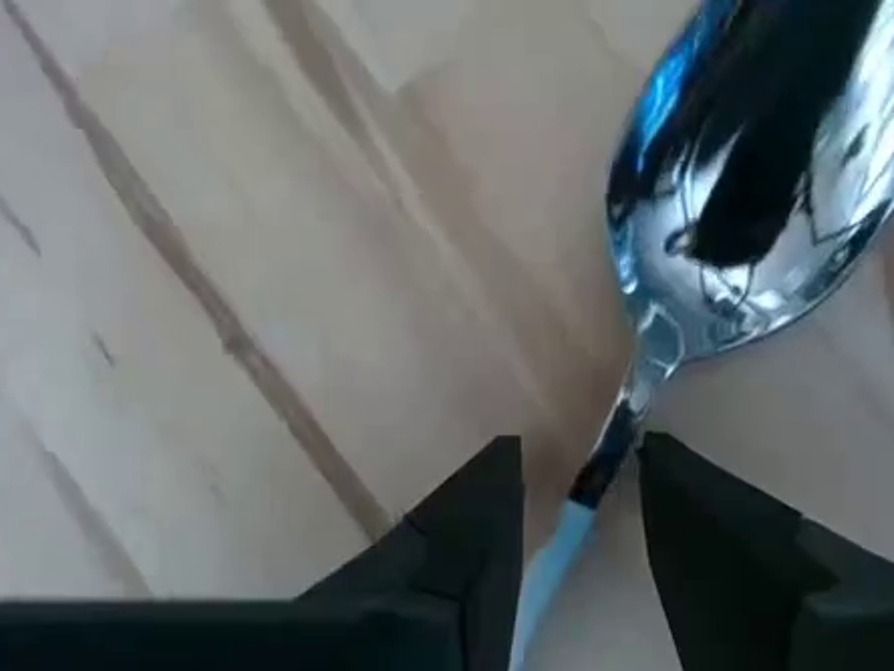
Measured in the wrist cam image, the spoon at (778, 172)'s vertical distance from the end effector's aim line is 4.9 cm up.
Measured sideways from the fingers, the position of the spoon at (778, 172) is 2.8 cm to the right.
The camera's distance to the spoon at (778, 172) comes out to 9.6 cm.
